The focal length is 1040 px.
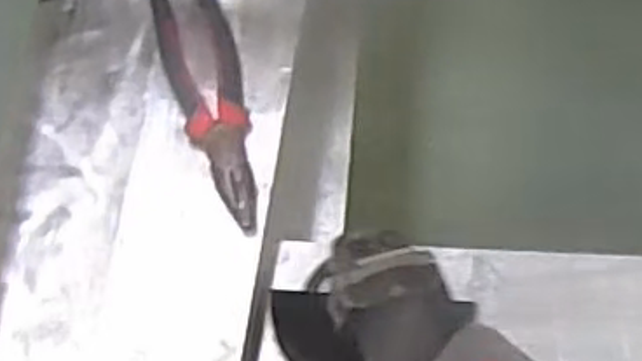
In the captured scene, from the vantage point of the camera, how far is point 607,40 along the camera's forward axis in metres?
1.489

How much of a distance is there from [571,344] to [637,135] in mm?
851

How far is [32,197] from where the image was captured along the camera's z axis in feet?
2.425

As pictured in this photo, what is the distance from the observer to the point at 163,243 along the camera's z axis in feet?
2.356

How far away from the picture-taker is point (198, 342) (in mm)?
695

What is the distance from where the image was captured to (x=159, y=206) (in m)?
0.725

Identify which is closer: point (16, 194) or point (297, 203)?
point (16, 194)

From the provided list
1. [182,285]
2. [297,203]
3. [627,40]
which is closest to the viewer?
[182,285]

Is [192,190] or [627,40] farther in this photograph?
[627,40]

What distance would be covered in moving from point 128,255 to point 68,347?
0.235ft

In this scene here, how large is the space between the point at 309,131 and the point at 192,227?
0.189m

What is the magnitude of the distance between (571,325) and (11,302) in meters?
0.388

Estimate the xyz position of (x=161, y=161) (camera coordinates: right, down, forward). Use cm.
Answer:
(-11.1, -1.4, 73.2)

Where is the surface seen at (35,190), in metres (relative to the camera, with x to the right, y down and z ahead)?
(-0.200, 0.007, 0.740)

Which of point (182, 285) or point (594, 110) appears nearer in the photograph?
point (182, 285)

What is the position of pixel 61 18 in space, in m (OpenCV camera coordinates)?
(-0.188, -0.118, 0.760)

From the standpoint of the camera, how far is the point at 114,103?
75.7 centimetres

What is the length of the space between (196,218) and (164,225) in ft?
0.075

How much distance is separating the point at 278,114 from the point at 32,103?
178mm

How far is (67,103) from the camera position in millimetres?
758

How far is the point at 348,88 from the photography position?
35.10 inches

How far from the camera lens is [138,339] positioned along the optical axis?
0.702 m

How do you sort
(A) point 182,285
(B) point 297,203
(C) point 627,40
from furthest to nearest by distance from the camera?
(C) point 627,40
(B) point 297,203
(A) point 182,285
